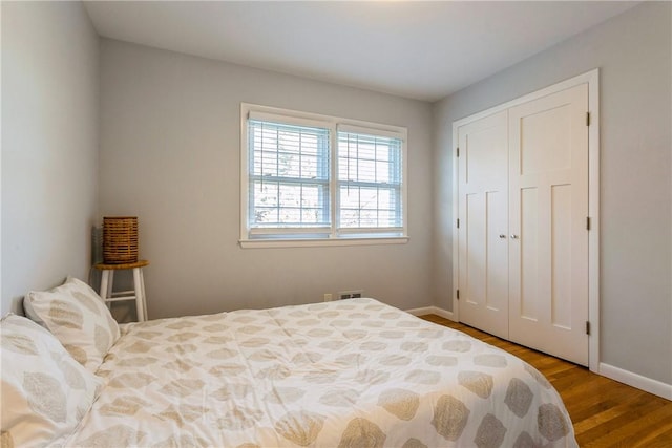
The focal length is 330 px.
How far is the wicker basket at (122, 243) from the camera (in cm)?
225.4
